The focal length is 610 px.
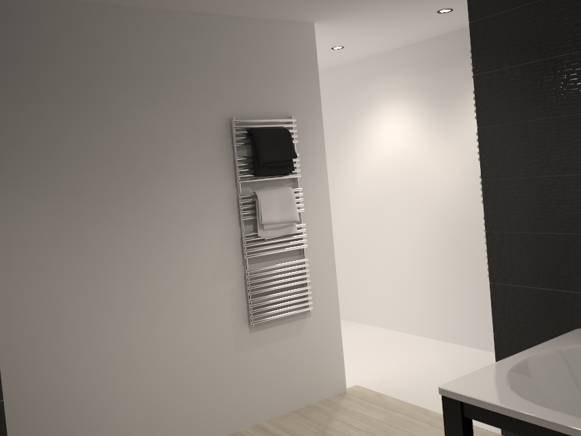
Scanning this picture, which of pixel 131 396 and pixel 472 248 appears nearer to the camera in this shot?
pixel 131 396

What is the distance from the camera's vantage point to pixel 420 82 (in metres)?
5.05

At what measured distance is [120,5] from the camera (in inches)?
130

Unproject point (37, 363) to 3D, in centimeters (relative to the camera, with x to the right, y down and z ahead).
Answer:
(-126, 72, 307)

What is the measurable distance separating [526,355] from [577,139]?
102 centimetres

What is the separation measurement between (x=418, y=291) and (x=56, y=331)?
3220 millimetres

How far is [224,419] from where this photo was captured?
12.1 feet

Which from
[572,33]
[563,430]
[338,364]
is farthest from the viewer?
[338,364]

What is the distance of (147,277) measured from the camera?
11.2ft

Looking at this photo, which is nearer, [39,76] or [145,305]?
[39,76]

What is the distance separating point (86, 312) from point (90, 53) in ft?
4.46

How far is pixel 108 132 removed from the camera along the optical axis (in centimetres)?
327

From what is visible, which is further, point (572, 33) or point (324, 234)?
point (324, 234)

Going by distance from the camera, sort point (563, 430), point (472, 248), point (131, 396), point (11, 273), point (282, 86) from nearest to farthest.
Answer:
point (563, 430) < point (11, 273) < point (131, 396) < point (282, 86) < point (472, 248)

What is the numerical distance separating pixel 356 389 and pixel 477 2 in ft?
8.61

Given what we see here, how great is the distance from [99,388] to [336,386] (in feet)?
5.39

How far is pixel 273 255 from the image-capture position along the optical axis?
389 cm

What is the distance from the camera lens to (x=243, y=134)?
3704 mm

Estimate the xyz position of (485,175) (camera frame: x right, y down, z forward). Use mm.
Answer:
(1042, -227, 3224)

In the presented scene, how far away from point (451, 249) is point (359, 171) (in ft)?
4.08

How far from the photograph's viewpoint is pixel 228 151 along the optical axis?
369cm

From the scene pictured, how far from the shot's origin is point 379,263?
5724 mm

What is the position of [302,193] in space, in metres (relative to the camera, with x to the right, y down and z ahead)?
(0.08, -0.16, 4.02)
